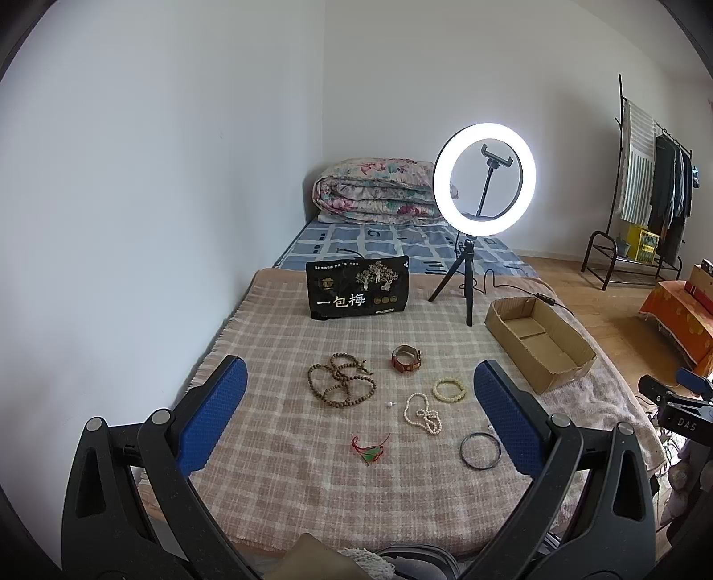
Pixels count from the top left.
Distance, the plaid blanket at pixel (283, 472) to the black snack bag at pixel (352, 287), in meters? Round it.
0.42 m
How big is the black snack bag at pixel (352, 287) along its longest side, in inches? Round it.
9 in
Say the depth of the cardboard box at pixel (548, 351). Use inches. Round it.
20 in
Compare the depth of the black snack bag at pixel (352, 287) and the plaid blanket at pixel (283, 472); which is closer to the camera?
the plaid blanket
